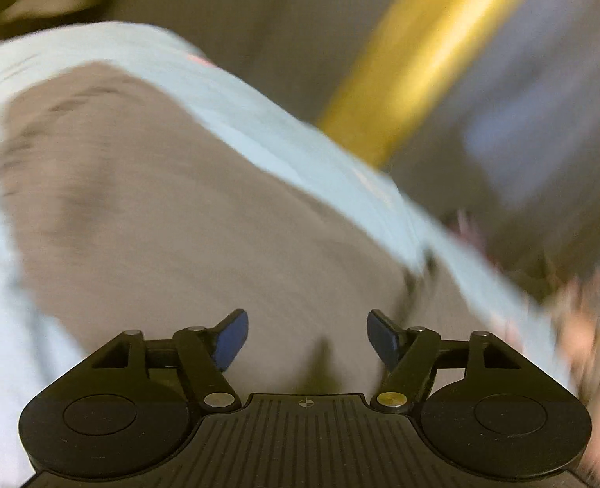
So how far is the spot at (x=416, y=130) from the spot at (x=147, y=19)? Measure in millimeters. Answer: approx 1146 mm
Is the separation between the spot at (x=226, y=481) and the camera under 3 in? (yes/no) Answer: Yes
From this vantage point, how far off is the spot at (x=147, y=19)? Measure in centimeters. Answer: 79.3 cm or so.
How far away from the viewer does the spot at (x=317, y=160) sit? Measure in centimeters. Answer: It's 37.1 cm away.
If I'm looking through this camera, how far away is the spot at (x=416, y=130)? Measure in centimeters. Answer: That's 93.8 cm.
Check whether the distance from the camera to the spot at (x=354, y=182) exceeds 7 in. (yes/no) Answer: Yes
